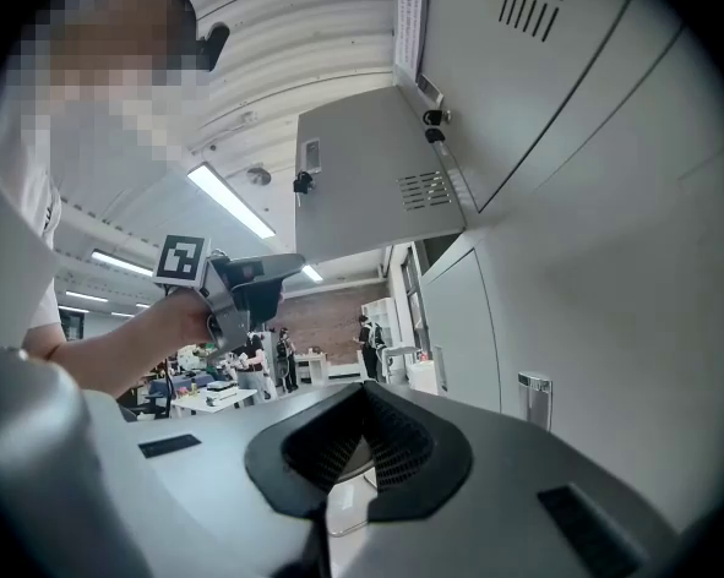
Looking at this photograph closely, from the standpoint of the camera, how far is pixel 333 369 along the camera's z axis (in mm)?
3960

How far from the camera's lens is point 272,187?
1.786 meters

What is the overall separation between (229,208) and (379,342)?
3109mm

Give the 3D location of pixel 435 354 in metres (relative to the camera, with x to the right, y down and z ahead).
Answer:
(0.185, 0.165, 0.435)

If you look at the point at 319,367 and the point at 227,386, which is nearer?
the point at 227,386

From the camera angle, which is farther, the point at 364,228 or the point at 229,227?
the point at 229,227

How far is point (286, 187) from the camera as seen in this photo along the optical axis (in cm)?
183.7

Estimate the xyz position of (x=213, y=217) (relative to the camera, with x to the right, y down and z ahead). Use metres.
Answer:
(-1.927, -0.940, 1.951)

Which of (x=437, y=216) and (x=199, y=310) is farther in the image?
(x=437, y=216)

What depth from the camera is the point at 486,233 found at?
0.183m

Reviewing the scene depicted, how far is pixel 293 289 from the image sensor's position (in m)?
4.184

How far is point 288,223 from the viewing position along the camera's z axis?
8.103 feet

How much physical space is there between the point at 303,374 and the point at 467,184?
442.9cm

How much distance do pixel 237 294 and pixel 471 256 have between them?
308 millimetres

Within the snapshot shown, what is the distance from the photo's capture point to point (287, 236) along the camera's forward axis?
9.217ft

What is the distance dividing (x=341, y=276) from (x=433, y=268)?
3.976m

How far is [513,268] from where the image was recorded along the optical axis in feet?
0.491

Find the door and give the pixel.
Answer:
[363,186]
